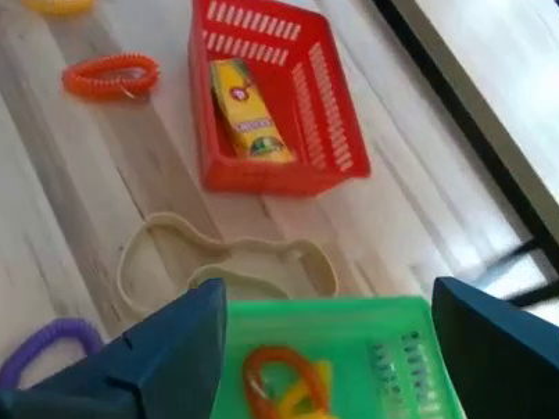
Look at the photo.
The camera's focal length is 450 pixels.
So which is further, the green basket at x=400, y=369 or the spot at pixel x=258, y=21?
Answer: spot at pixel x=258, y=21
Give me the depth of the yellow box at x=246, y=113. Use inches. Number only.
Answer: 12.9
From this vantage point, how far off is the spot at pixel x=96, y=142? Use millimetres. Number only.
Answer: 289
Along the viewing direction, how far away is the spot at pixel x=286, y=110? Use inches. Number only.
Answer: 14.8
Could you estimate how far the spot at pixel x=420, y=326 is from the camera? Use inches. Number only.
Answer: 10.7
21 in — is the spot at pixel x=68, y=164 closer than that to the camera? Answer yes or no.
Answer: Yes.
